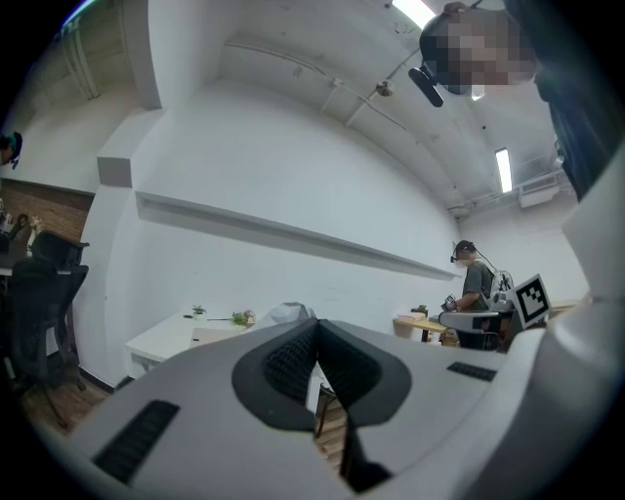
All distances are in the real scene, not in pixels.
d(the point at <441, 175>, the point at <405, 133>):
1.20 m.
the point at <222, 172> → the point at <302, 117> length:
1.11 m.
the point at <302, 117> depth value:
1.29 m.
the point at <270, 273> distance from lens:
1.08 m.
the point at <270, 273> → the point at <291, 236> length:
0.35 m.
